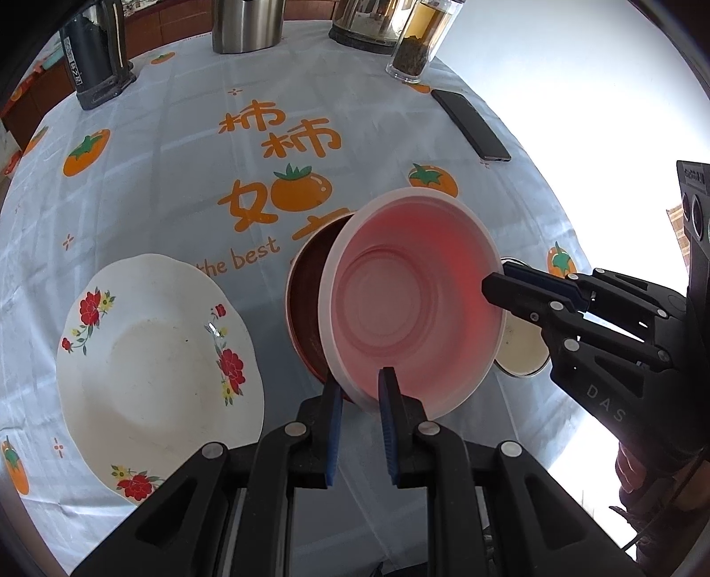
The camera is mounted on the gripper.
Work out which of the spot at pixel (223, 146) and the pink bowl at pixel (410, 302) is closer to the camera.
The pink bowl at pixel (410, 302) is nearer.
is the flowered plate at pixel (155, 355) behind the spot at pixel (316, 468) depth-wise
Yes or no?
Yes.
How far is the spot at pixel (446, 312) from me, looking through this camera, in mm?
172 millimetres, roughly.
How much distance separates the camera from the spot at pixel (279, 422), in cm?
Depth: 18.2 centimetres.
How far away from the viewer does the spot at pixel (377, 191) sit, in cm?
Maybe 25.2 centimetres.
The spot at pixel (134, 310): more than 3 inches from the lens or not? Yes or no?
Yes.
